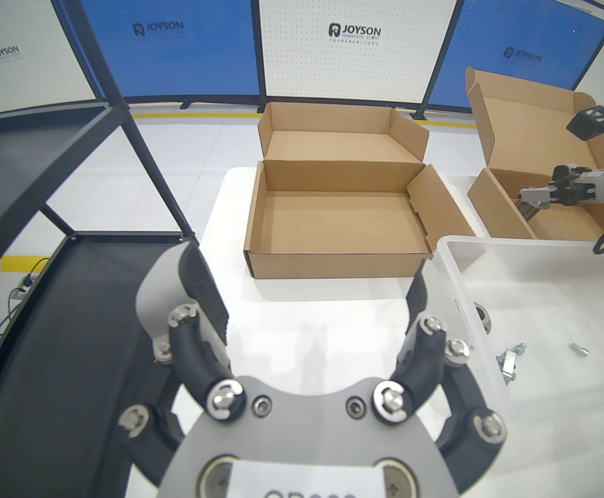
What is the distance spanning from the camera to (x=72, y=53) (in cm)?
129.8

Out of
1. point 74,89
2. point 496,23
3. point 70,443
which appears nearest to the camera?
point 70,443

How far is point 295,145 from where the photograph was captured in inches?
18.57

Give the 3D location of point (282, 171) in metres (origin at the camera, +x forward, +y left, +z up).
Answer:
(0.415, 0.030, 0.146)

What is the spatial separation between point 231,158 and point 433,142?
5.215ft

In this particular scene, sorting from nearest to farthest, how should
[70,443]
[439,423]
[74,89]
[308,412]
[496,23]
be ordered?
[308,412], [439,423], [70,443], [496,23], [74,89]

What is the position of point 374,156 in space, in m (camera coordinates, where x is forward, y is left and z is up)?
(0.445, -0.151, 0.186)

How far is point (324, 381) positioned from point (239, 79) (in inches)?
80.28

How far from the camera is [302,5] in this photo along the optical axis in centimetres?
133.1

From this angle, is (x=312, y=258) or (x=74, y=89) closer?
(x=312, y=258)

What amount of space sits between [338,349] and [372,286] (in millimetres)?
107

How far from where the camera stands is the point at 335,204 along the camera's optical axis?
43.3 centimetres

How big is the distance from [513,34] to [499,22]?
15.4 cm

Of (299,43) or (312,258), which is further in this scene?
(299,43)

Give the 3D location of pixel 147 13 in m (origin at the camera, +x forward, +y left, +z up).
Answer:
(1.280, 0.963, 1.504)

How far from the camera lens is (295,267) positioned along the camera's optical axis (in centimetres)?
31.0

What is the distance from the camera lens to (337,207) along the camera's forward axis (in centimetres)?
42.9

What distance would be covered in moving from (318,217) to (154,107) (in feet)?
7.321

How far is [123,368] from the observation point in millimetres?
409

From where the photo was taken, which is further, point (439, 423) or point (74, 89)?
point (74, 89)

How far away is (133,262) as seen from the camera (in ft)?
1.816

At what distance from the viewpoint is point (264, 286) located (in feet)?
1.078

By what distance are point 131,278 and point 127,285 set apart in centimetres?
2.0
